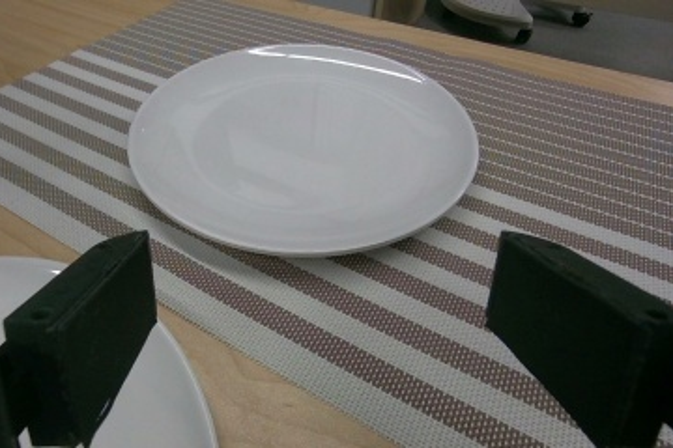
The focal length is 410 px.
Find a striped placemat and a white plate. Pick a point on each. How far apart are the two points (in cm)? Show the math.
Striped placemat: at (565, 120), depth ≈ 27.3 cm
White plate: at (303, 142), depth ≈ 25.2 cm
Gap in the image plane ≈ 18.0 cm
Depth gap = 27.3 − 25.2 = 2.1 cm
Total distance = √(gap in the image plane² + depth gap²) = √(18.0² + 2.1²) = 18.1 cm
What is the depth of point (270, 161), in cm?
24.1
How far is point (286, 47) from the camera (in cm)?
30.6
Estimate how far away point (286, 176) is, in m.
0.232
